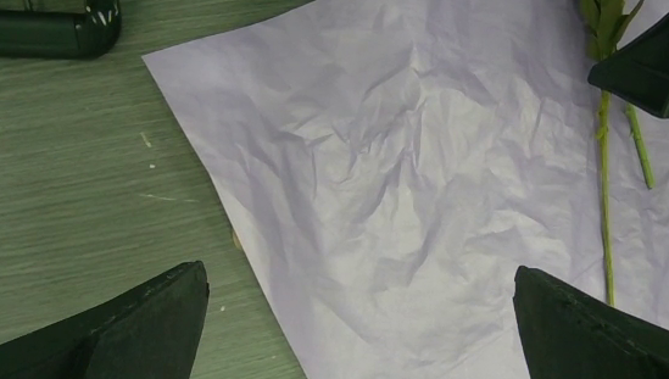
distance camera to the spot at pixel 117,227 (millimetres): 339
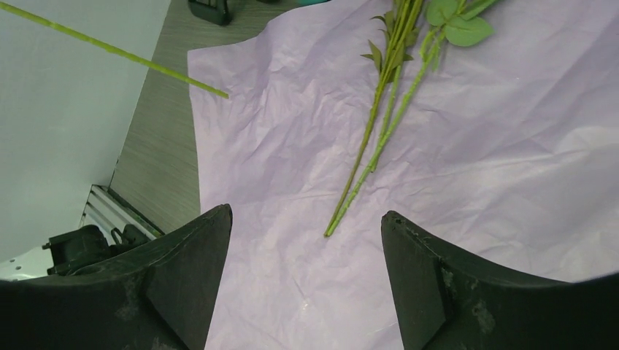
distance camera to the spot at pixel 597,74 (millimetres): 258
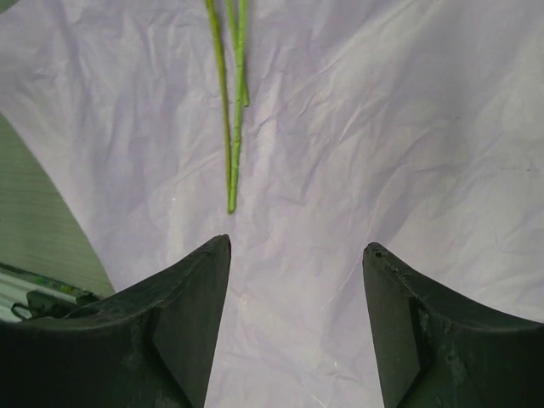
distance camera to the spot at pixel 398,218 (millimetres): 246
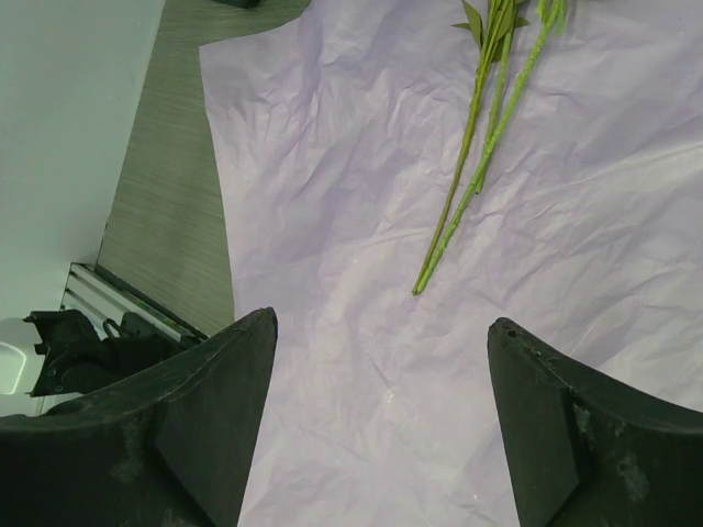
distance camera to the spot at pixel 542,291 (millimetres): 332
